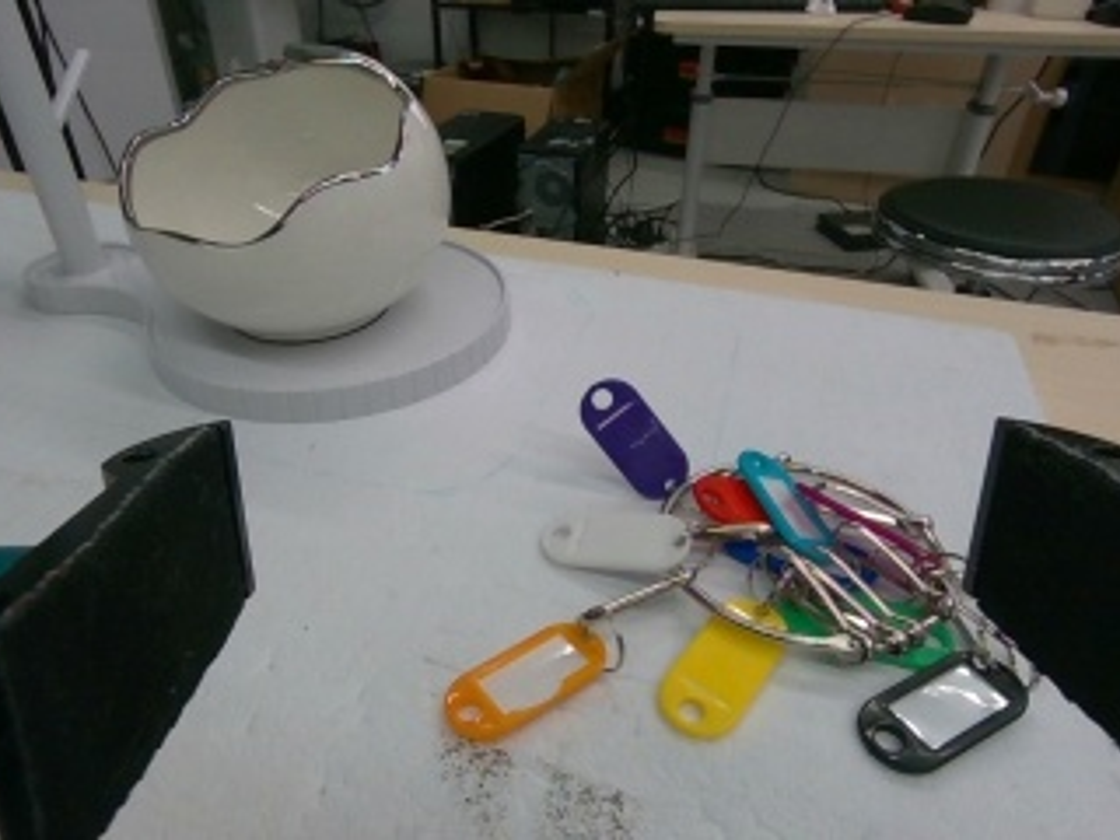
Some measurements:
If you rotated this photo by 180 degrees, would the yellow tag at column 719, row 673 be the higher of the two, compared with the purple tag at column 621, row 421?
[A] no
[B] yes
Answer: B
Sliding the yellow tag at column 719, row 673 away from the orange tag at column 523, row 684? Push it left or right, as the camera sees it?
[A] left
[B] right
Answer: B
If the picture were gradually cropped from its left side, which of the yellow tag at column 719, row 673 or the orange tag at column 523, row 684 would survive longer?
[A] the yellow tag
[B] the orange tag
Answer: A
